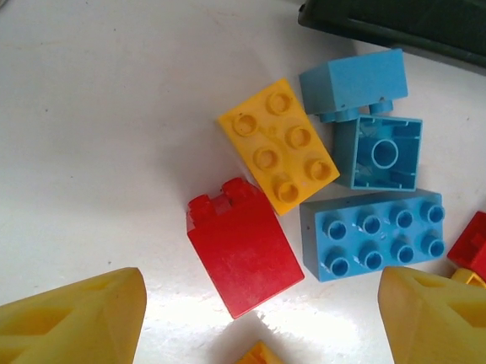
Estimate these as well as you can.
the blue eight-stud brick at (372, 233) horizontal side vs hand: Right.
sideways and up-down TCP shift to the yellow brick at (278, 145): Right by 0.7 cm / up by 2.0 cm.
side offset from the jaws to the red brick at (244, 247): Left by 0.6 cm.
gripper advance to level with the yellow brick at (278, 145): 5.4 cm.
